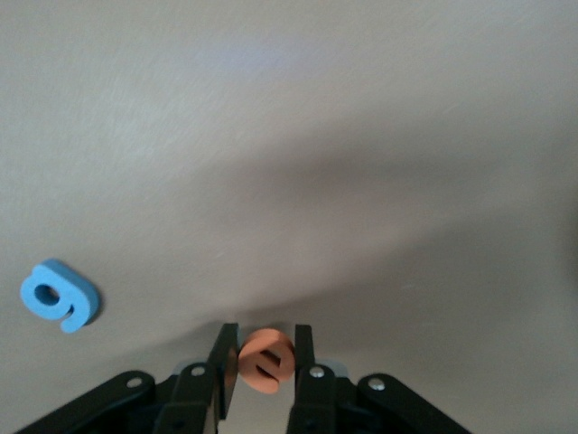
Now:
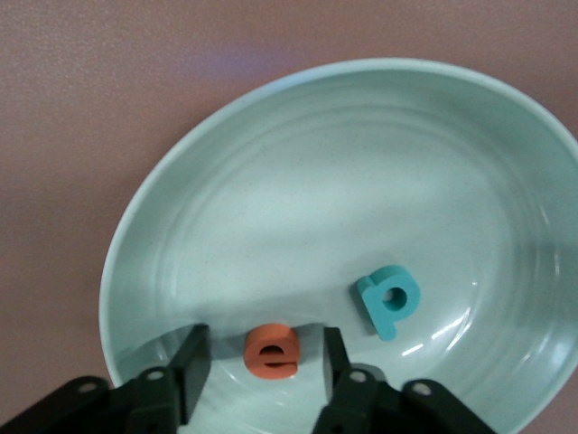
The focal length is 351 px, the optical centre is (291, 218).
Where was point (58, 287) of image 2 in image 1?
[554, 218]
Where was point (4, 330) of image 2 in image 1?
[498, 266]
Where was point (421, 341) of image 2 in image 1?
out of view
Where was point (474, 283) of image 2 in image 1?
out of view
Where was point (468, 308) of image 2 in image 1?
out of view
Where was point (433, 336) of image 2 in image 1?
out of view
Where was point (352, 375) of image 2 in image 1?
on the gripper
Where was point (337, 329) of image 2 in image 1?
on the gripper
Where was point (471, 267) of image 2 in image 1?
out of view
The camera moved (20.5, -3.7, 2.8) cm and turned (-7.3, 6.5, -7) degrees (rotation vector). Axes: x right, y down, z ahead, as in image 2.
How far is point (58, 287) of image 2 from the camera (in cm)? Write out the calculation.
Same point in image 1: (554, 218)
Lens distortion: small
Corrected for the turn = (554, 218) rotated by (7.3, -6.5, 7) degrees = (498, 202)
Shift in x = 498 - 58 = 440 px
Pixels from centre = 498 - 291 = 207 px
Depth = (focal length * move right - pixels from centre * move ahead) / shift = (351 * 20.5 - 207 * 2.8) / 440 = (7195.5 - 579.6) / 440 = 6615.9 / 440 = 15.0 cm
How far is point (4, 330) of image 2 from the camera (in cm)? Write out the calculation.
Same point in image 1: (498, 266)
Lens distortion: small
Corrected for the turn = (498, 266) rotated by (7.3, -6.5, 7) degrees = (441, 240)
Shift in x = 441 - 4 = 437 px
Pixels from centre = 441 - 291 = 150 px
Depth = (focal length * move right - pixels from centre * move ahead) / shift = (351 * 20.5 - 150 * 2.8) / 437 = (7195.5 - 420) / 437 = 6775.5 / 437 = 15.5 cm
